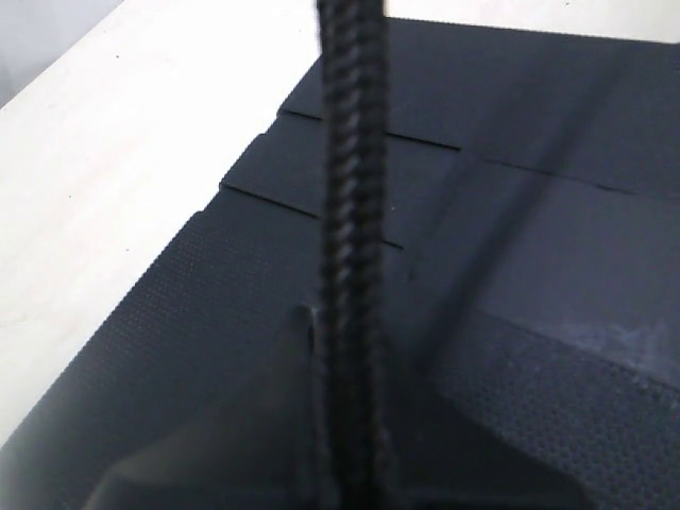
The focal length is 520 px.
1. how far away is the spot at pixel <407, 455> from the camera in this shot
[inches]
2.4
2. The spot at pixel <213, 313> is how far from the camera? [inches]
5.8
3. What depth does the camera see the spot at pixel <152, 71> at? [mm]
351
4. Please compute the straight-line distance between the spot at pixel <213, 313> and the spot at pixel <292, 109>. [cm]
8.5
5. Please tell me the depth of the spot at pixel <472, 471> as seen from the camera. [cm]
5.7
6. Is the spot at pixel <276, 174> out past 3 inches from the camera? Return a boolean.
True
